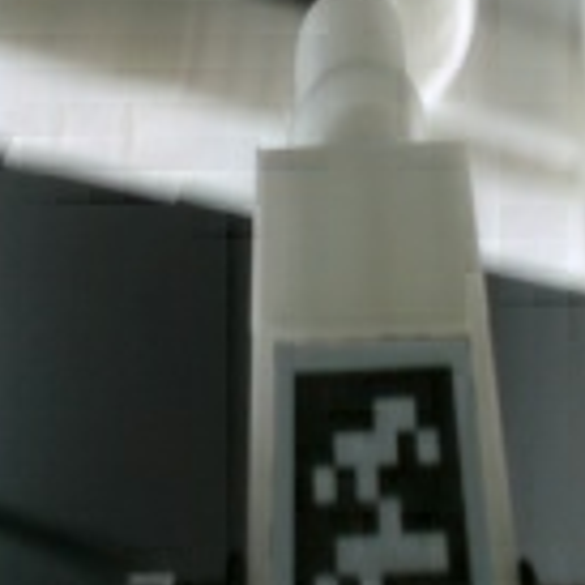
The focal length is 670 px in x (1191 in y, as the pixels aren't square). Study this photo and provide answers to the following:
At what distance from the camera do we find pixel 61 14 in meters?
0.19

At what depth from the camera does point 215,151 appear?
0.623 ft

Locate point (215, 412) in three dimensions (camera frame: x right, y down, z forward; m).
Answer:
(-0.034, 0.030, 0.301)

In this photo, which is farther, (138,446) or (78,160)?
(138,446)

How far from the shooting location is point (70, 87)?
0.18 meters

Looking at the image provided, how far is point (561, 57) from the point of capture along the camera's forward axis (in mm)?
201

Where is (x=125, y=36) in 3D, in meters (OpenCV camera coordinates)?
(-0.046, -0.040, 0.188)

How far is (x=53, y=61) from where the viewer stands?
18.3 cm

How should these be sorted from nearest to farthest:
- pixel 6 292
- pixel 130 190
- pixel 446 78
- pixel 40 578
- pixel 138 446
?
1. pixel 446 78
2. pixel 130 190
3. pixel 6 292
4. pixel 138 446
5. pixel 40 578

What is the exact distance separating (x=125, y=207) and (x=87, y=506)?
0.412ft

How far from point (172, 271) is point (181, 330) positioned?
20 millimetres

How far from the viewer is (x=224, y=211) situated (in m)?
0.25

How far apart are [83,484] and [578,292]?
231 millimetres

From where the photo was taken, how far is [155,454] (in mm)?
318

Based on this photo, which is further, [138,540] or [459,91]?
[138,540]

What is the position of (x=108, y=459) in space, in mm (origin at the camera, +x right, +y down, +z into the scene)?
(-86, 44, 324)

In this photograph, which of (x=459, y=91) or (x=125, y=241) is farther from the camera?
(x=125, y=241)

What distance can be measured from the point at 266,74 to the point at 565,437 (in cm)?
18.2

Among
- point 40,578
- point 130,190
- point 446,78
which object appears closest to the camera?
point 446,78

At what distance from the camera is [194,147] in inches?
7.49

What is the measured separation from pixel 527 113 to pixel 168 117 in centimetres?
10.2

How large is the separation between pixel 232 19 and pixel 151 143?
30 millimetres

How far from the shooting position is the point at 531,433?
296 mm
